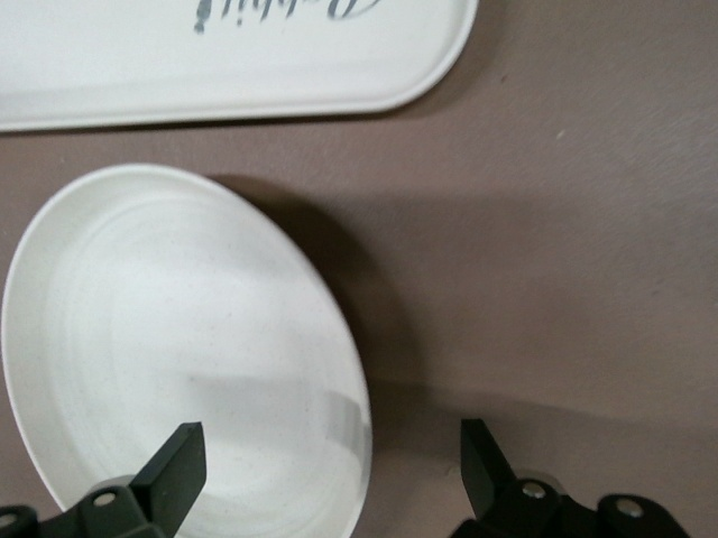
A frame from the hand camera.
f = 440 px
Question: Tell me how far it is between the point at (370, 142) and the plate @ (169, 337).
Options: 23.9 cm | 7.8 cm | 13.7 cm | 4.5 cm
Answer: 13.7 cm

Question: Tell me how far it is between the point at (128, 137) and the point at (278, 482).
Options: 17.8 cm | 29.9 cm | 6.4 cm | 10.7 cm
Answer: 17.8 cm

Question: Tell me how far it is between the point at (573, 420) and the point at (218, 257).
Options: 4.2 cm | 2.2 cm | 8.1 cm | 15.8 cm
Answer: 15.8 cm

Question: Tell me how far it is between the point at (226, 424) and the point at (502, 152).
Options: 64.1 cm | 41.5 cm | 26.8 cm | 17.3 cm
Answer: 17.3 cm

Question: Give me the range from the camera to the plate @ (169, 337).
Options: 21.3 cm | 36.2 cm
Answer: 21.3 cm

